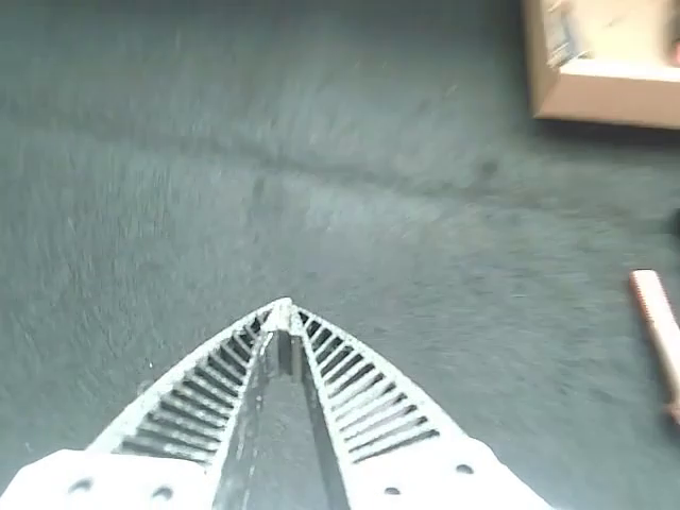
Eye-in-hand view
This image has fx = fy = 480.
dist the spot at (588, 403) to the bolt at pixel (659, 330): 0.06 m
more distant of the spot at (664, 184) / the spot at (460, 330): the spot at (664, 184)
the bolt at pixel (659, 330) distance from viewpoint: 0.25 m
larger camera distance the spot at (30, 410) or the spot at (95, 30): the spot at (95, 30)
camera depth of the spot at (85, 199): 0.27 m
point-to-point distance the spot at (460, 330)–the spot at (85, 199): 0.22 m
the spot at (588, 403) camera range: 0.24 m
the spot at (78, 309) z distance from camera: 0.25 m
